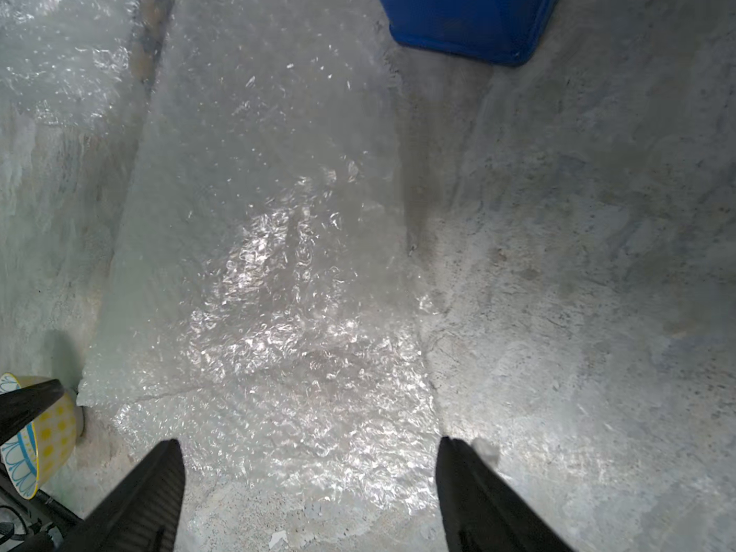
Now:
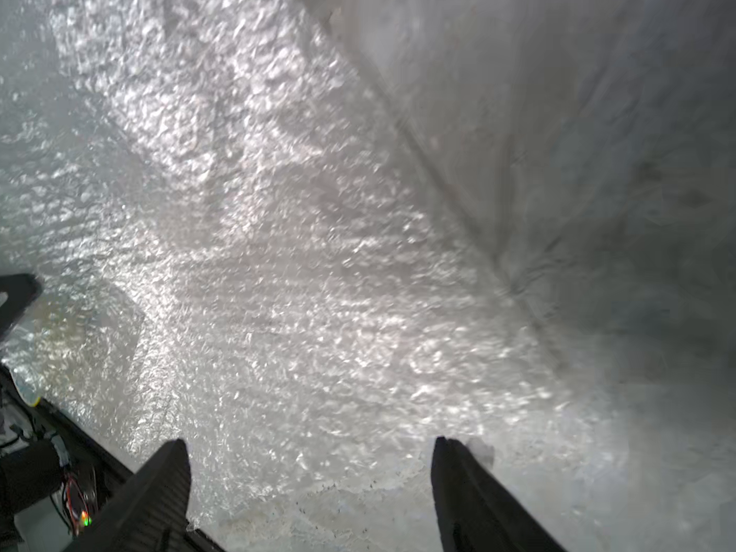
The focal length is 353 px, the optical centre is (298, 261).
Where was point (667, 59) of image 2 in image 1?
[494, 175]
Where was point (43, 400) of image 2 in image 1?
[39, 491]
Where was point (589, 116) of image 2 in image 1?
[453, 215]
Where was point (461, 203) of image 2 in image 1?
[379, 283]
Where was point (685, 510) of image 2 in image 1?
[573, 517]
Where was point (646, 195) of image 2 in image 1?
[500, 271]
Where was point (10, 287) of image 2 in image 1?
moved
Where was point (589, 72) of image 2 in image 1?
[448, 184]
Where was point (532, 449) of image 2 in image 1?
hidden
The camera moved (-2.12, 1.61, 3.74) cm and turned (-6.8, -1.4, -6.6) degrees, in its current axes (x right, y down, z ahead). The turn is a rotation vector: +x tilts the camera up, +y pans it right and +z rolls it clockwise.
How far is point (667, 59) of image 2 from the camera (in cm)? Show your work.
Match in image 1: (494, 175)
Lens distortion: small, but non-square pixels can throw off triangulation
Depth ≈ 10.9 cm
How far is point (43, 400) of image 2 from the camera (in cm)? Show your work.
Match in image 1: (39, 491)
Lens distortion: small, but non-square pixels can throw off triangulation
Depth ≈ 45.8 cm
